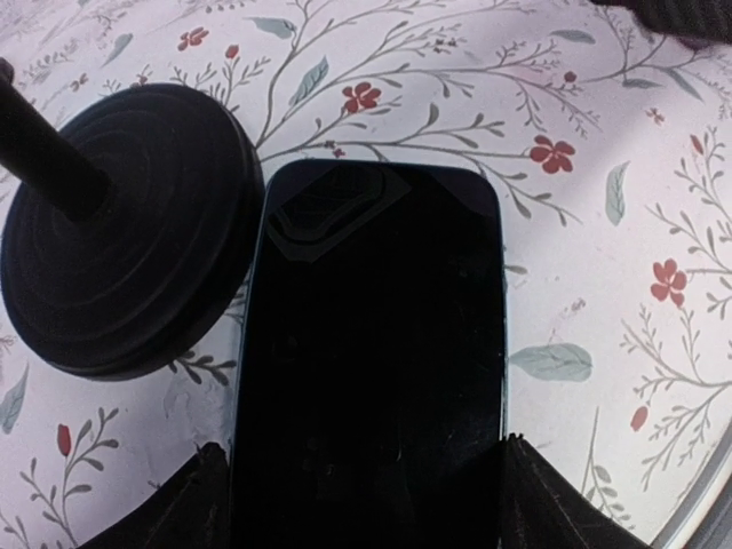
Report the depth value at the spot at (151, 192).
0.106 m

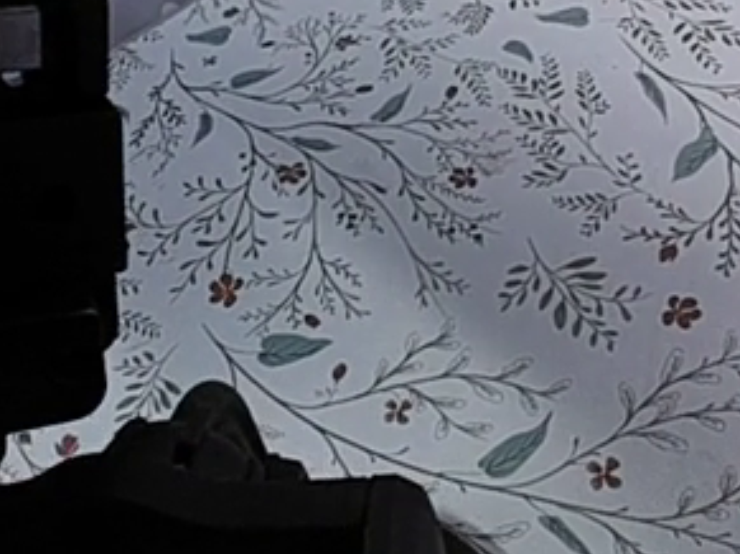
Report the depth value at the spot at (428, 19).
0.499 m

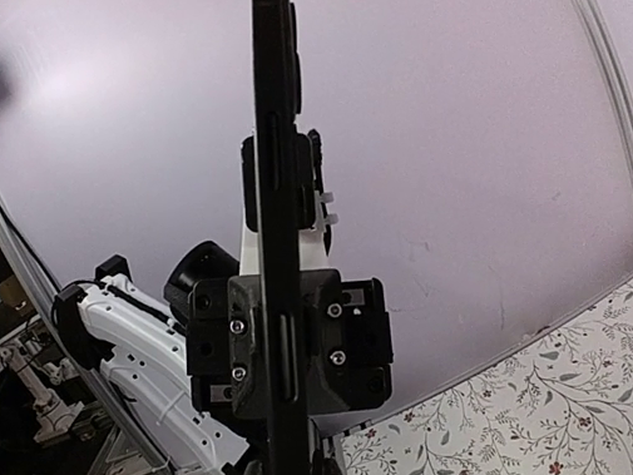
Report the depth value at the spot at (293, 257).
0.082 m

